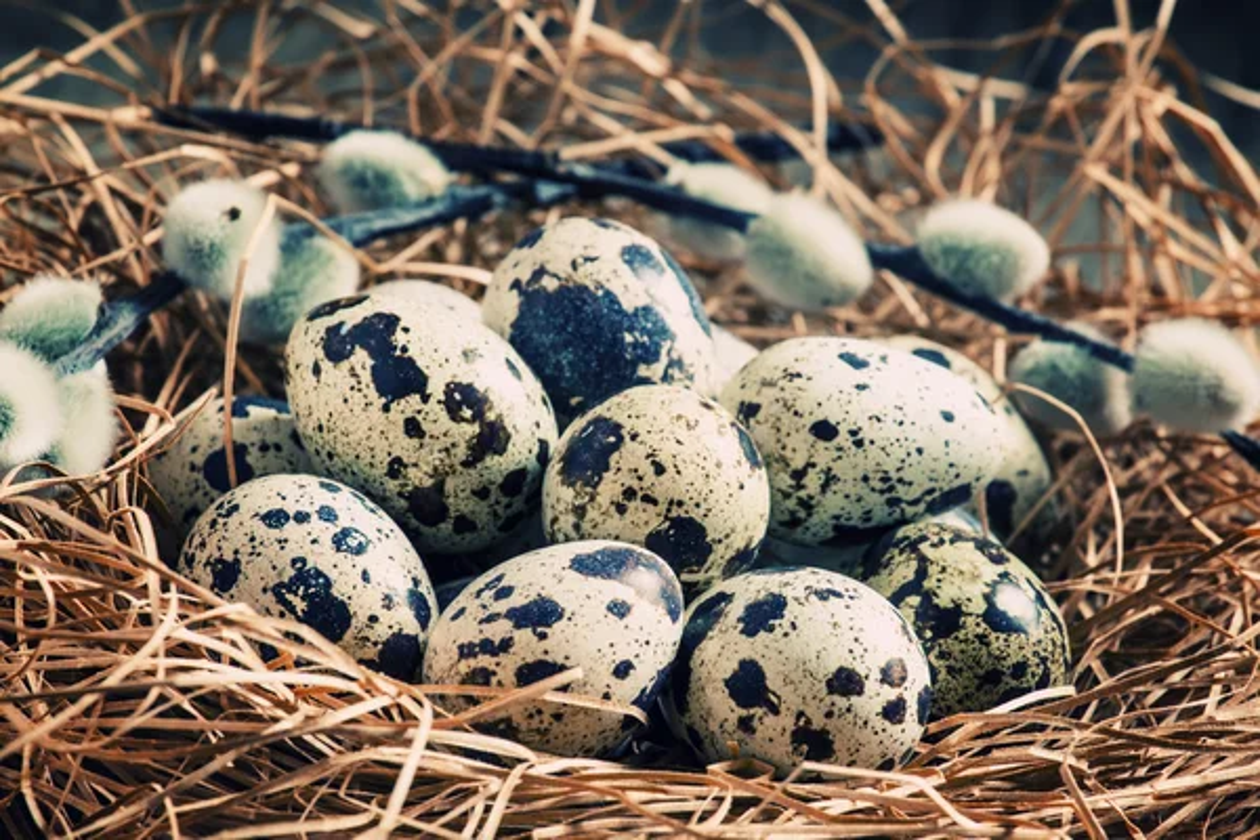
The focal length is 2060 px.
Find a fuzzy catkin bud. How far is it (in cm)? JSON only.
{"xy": [983, 248], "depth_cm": 27.7}
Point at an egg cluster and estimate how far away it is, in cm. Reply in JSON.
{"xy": [622, 494], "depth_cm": 22.1}
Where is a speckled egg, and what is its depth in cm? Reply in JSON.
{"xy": [862, 435], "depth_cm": 23.1}
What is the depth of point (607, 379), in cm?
24.1
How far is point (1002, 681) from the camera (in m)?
0.225
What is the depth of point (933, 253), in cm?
28.2
